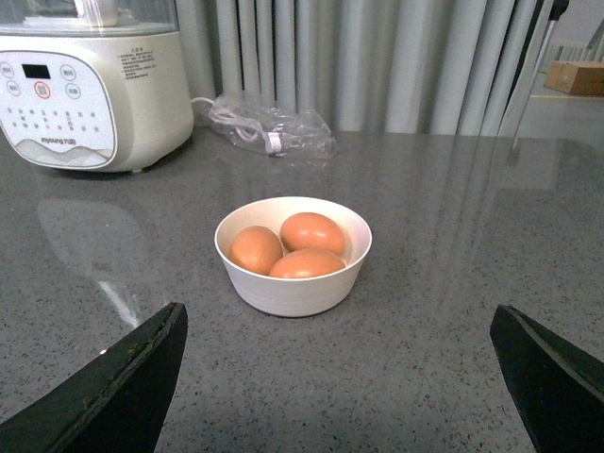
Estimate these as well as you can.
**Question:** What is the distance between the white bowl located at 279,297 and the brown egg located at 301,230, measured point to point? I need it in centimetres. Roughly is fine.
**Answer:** around 7 cm

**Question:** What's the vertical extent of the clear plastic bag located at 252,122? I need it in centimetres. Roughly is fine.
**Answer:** around 6 cm

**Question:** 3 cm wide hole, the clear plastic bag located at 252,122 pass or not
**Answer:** no

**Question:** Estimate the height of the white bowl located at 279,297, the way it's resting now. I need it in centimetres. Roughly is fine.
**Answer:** around 4 cm

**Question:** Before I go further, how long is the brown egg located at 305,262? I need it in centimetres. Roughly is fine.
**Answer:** around 5 cm

